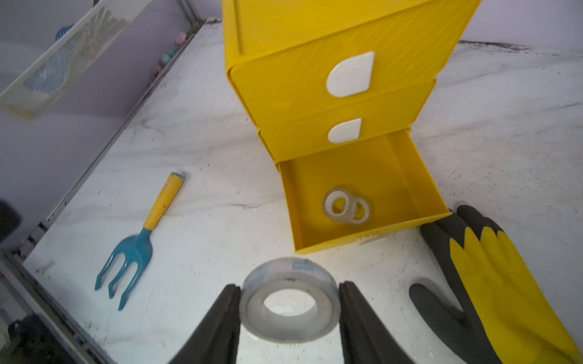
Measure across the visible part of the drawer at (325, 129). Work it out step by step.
Actual size ≈ 18.5 cm
Endpoints: (266, 147), (424, 102)
Size in the image = √((424 − 266)² + (147 − 102)²) = 164 px
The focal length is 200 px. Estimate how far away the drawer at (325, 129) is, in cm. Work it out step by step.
Distance = focal length × actual size / size in the image = 200 × 18.5 / 164 = 22.6 cm
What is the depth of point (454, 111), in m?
0.345
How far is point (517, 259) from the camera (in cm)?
23.8
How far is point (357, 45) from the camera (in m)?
0.155
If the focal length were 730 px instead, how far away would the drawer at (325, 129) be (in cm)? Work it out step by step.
Distance = focal length × actual size / size in the image = 730 × 18.5 / 164 = 82.3 cm
